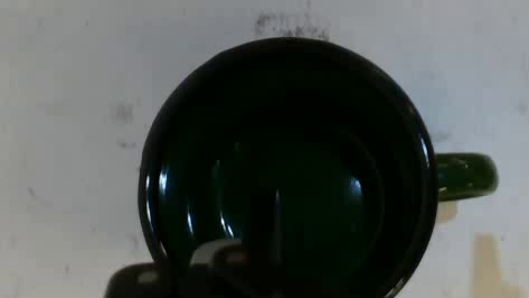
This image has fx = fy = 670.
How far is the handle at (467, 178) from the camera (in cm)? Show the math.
Actual size ≈ 1.6 cm
Edge pixels: (466, 153), (469, 199)
Size in pixels = √((469 − 466)² + (199 − 153)²) = 46 px
Distance from the camera = focal length × actual size ÷ size in pixels = 670 × 1.6 ÷ 46 = 23.3 cm
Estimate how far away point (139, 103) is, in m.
0.288
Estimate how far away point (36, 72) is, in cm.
29.4
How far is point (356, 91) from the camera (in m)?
0.216
